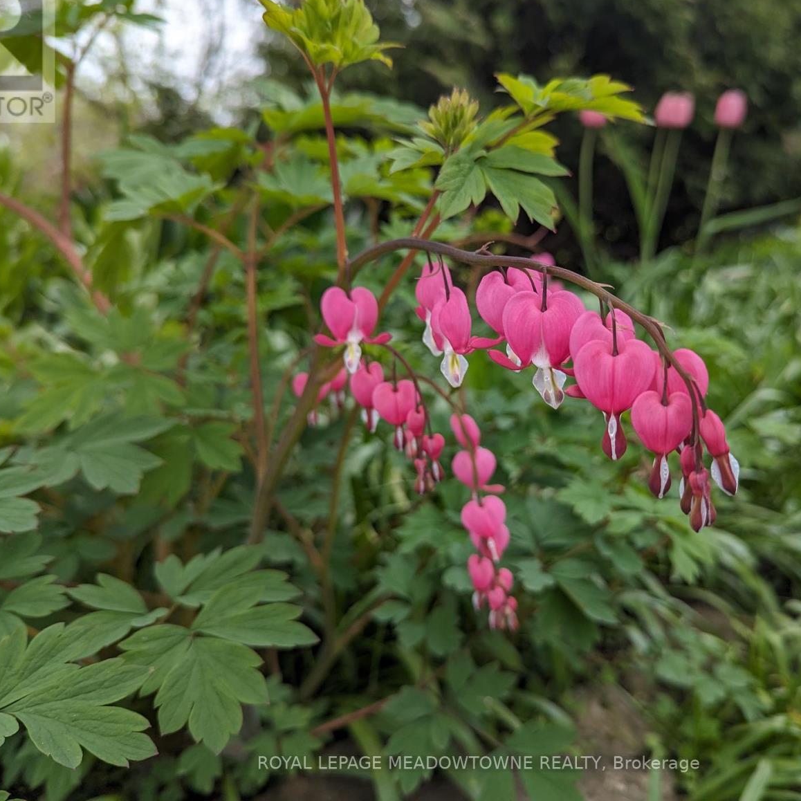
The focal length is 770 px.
Looking at this photo, what's the depth of the drooping flower chain located at column 553, row 359?
Options: 25.6cm | 13.7cm
Answer: 25.6cm
camera distance: the reddish stem located at column 334, row 174 less than the arching flower stem located at column 549, row 270?
Options: No | Yes
Answer: No
Estimate the true distance between the drooping flower chain located at column 553, row 359 and the reddish stem located at column 334, row 174.
Options: 13.2cm | 8.0cm | 4.9cm
Answer: 13.2cm
For this image, is the point at column 17, row 517 less than 61cm away from the camera?
Options: Yes | No
Answer: Yes
How far are the arching flower stem located at column 549, row 270 and the point at column 534, row 316 from each other?
Answer: 1.6cm
